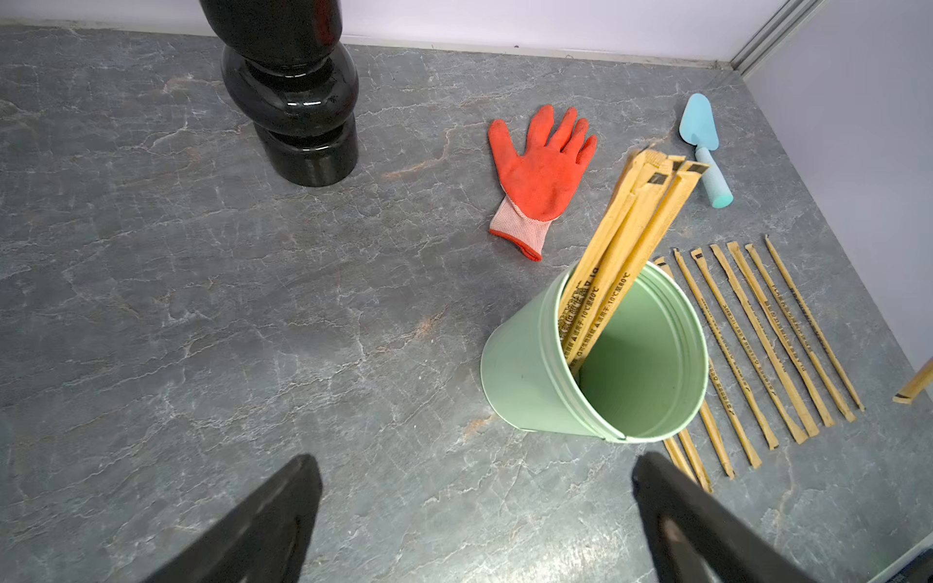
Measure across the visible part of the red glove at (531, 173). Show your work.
Real span ≈ 11.1 cm
Opposite edges: (492, 154), (573, 194)
Span in the image = √((573 - 492)² + (194 - 154)²) = 90 px
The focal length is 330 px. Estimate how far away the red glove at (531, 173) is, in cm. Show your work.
Depth = focal length · real span / span in the image = 330 · 11.1 / 90 = 40.7 cm
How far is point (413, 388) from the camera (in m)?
0.302
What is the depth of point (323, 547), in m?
0.250
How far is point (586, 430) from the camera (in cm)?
18.6
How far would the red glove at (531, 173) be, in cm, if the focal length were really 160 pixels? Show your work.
Depth = focal length · real span / span in the image = 160 · 11.1 / 90 = 19.7 cm
